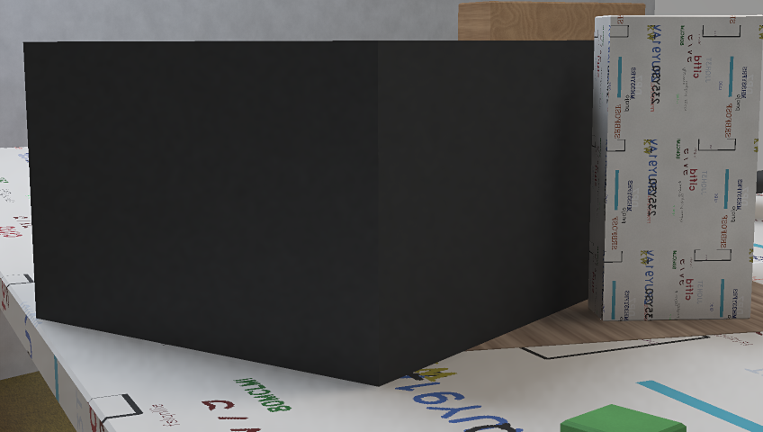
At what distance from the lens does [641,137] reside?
70.2 centimetres

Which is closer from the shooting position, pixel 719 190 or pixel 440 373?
pixel 440 373

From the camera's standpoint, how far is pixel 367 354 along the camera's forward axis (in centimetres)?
58.5

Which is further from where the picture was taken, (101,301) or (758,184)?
(758,184)

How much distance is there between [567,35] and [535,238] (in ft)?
7.47

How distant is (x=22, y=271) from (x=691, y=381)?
1.698 ft

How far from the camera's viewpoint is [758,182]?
109.9cm

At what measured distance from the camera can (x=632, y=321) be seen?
0.72 meters

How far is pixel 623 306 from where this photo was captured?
2.350 ft

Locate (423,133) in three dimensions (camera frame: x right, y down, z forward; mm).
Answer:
(21, -42, 598)

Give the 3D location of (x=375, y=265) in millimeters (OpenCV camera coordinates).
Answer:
(-3, 24, 575)

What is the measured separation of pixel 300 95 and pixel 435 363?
0.16 metres

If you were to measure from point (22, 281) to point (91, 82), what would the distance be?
230 mm

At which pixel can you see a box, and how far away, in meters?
(674, 166), 0.705 meters

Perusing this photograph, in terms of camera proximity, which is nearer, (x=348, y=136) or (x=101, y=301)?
(x=348, y=136)

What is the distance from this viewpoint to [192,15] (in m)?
3.61

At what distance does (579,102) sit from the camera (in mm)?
745

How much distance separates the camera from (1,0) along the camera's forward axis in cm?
313.2
